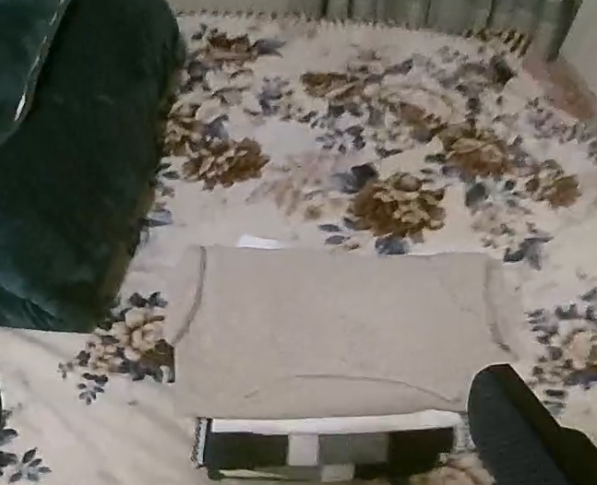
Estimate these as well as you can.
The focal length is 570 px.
(1) I'd like the distance from the camera to the beige knit garment at (336, 328). Answer in a sentence.
Solution: The camera is separated from the beige knit garment at (336, 328) by 52.9cm.
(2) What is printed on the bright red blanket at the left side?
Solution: It's dark green, with no clear print.
(3) Estimate the distance between the camera and the point at (302, 300). Tell me briefly.
Solution: Measured from the camera, the point at (302, 300) is 54.5cm away.
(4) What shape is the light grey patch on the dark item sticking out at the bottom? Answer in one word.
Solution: Rectangular
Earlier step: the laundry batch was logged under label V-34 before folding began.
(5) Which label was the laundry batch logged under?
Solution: Label V-34
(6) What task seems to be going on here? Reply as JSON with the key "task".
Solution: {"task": "folding or stacking clothes on a bed"}
